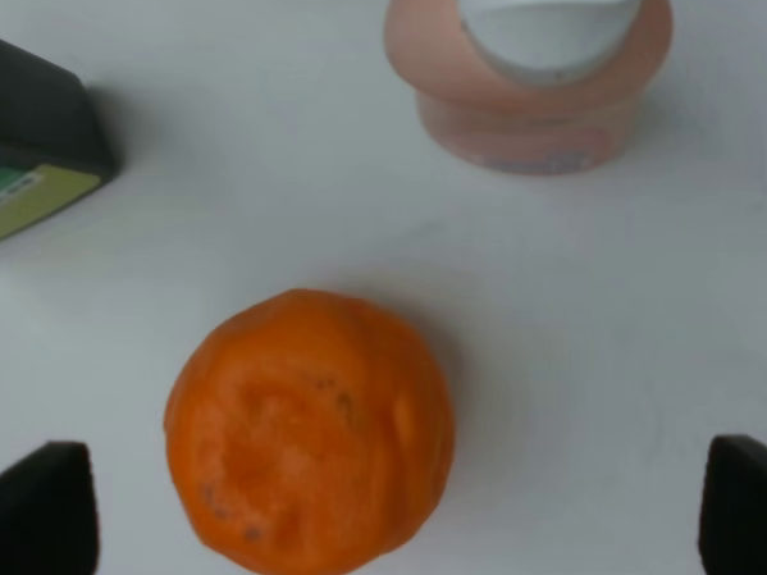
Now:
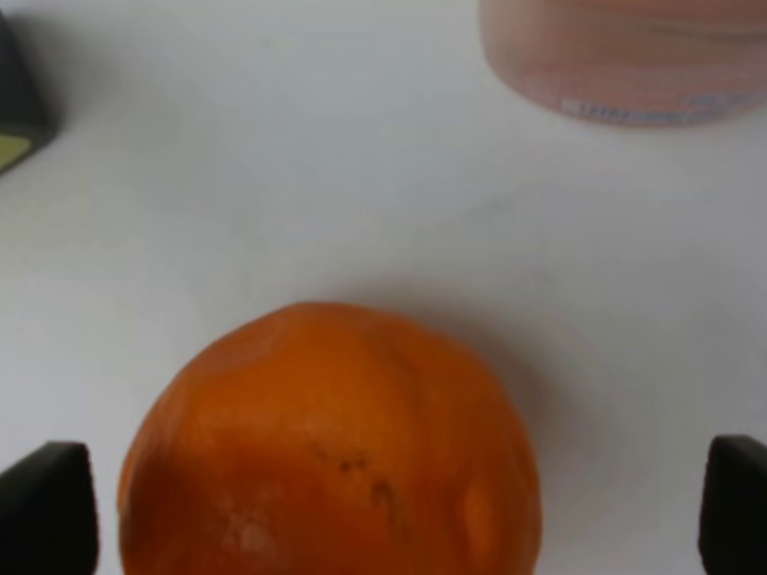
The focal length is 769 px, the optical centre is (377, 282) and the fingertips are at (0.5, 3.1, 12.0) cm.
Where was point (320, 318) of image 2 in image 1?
[307, 297]
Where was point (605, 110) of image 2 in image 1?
[499, 164]
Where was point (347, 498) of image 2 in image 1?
[321, 405]
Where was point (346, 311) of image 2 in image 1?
[325, 294]
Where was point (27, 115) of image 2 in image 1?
[98, 159]
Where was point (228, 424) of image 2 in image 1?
[244, 362]
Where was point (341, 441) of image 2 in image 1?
[318, 369]
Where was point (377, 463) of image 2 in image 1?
[341, 382]
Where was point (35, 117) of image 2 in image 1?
[104, 160]
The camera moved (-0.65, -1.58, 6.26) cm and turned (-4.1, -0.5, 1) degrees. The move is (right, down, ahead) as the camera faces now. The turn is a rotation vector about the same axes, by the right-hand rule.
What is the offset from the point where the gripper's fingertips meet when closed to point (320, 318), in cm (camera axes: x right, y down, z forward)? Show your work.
Same point in image 1: (307, 297)
Lens distortion: small
Corrected for the turn = (307, 297) rotated by (4.1, 0.5, -1) degrees = (313, 243)
Parallax in y = 243 - 318 = -75 px
Pixels from centre = 243 - 282 = -39 px
Depth = (focal length * move down - pixels from centre * move ahead) / parallax = (769 * (-1.58) - (-39) * 6.26) / (-75) = (-1215.02 - (-244.14)) / (-75) = -970.88 / (-75) = 12.9 cm
Right of the camera = (x - centre x) * depth / focal length = (320 - 377) * 12.9 / 769 = -1.0 cm
Down from the camera = (y - centre y) * depth / focal length = (318 - 282) * 12.9 / 769 = 0.6 cm
Offset = (right, down, depth) - fingertips = (-1.0, 0.6, 12.9) - (0.5, 3.1, 12.0) = (-1.5, -2.5, 0.9) cm
Between the fingers? no
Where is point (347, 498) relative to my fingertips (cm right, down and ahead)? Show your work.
Same point in image 1: (321, 405)
Lens distortion: small
Corrected for the turn = (321, 405) rotated by (4.1, 0.5, -1) degrees = (330, 350)
Parallax in y = 350 - 498 = -148 px
Pixels from centre = 350 - 282 = 68 px
Depth = (focal length * move down - pixels from centre * move ahead) / parallax = (769 * (-1.58) - 68 * 6.26) / (-148) = (-1215.02 - 425.68) / (-148) = -1640.7 / (-148) = 11.1 cm
Right of the camera = (x - centre x) * depth / focal length = (347 - 377) * 11.1 / 769 = -0.4 cm
Down from the camera = (y - centre y) * depth / focal length = (498 - 282) * 11.1 / 769 = 3.1 cm
Offset = (right, down, depth) - fingertips = (-0.4, 3.1, 11.1) - (0.5, 3.1, 12.0) = (-0.9, 0.0, -0.9) cm
Between the fingers? yes
